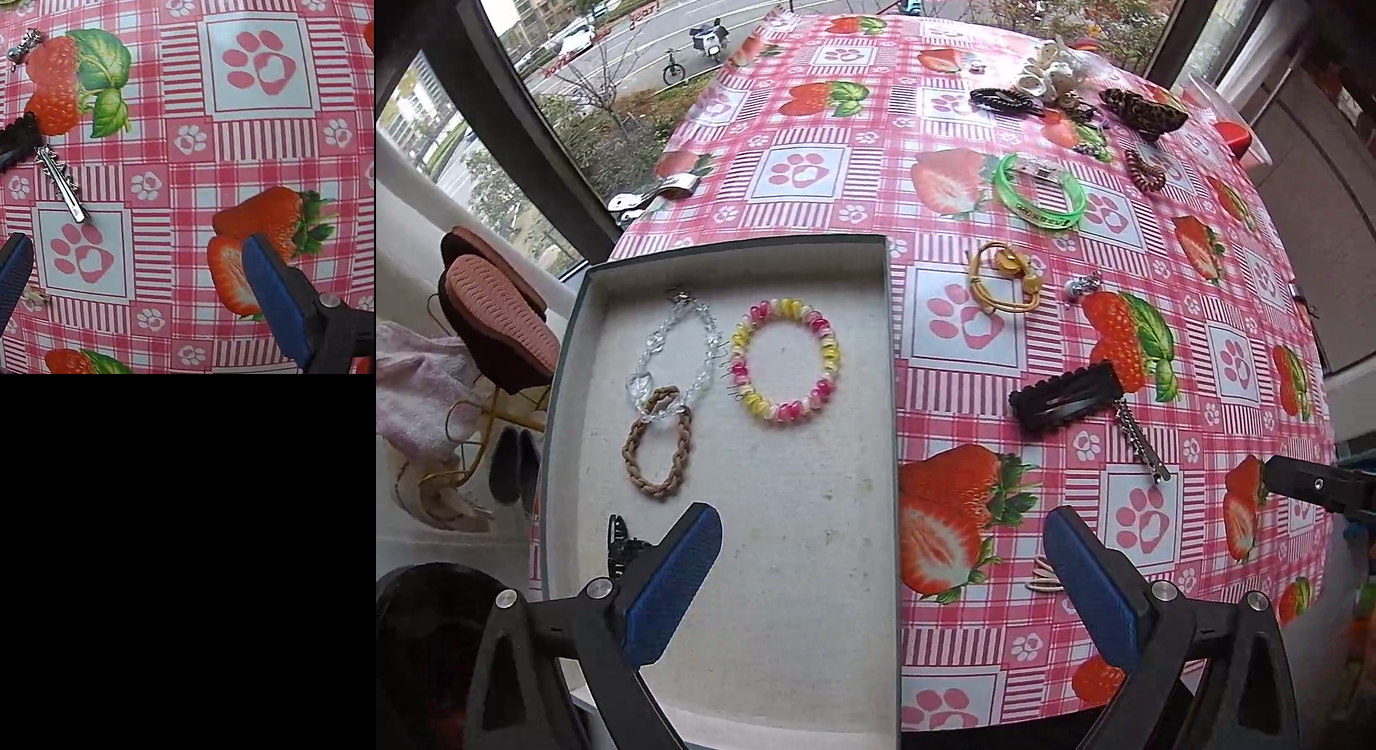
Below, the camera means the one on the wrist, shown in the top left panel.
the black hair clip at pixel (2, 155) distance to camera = 20.2 cm
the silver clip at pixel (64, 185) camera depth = 19.7 cm
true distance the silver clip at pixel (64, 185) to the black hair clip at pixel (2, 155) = 6.1 cm
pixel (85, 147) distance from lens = 20.0 cm
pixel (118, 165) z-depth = 19.9 cm
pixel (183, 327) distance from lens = 20.1 cm
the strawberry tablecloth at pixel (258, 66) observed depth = 18.4 cm
